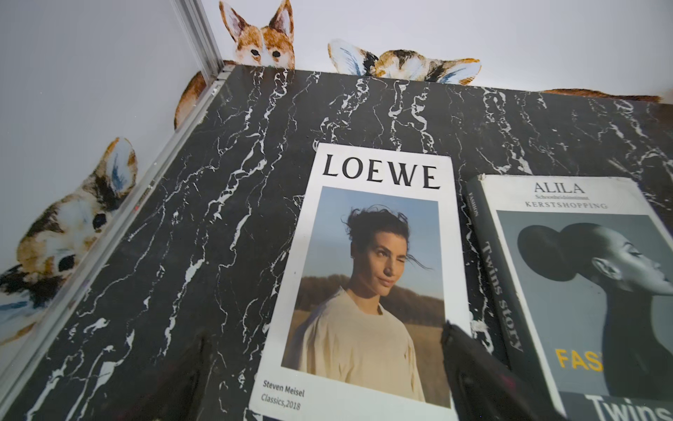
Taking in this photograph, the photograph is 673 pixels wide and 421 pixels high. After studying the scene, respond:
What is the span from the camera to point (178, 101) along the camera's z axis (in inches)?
17.14

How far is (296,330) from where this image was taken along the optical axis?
0.24 m

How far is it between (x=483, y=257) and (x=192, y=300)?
0.33 meters

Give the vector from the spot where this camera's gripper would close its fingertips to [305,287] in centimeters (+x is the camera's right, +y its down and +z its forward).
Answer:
(-2.7, 3.3, 16.2)

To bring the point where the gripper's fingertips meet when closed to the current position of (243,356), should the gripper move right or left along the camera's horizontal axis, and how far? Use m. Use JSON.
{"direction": "left", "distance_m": 0.085}

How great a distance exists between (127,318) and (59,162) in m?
0.20

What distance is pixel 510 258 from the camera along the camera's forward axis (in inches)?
9.11

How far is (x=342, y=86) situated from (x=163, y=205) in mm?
353

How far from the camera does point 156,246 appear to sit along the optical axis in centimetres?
29.0

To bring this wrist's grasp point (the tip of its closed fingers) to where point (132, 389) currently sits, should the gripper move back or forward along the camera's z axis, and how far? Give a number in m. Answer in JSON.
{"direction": "back", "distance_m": 0.034}

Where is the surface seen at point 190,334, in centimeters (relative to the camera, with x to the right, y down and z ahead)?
(-14.2, 12.3, 24.0)

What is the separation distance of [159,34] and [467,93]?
540 mm

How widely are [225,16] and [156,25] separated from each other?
0.11 meters

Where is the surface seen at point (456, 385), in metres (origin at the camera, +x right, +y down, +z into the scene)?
(0.050, 0.066, 0.092)

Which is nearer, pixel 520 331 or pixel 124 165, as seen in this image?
pixel 520 331

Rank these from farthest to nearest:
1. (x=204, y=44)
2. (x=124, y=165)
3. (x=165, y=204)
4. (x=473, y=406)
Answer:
(x=204, y=44), (x=124, y=165), (x=165, y=204), (x=473, y=406)

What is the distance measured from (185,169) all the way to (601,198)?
0.53m

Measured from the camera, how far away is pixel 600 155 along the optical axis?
352 millimetres

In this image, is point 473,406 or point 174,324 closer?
point 473,406

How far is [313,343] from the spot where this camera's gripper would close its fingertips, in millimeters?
156

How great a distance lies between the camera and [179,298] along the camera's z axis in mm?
258

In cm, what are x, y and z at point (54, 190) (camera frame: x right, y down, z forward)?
(-33.6, -1.7, 28.6)

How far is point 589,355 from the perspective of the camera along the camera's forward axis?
18.8cm

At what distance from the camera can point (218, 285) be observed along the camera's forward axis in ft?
0.87

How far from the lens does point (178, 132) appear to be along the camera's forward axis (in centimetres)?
39.7

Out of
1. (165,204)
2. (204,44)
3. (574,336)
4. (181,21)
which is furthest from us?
(204,44)

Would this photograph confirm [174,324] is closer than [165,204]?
Yes
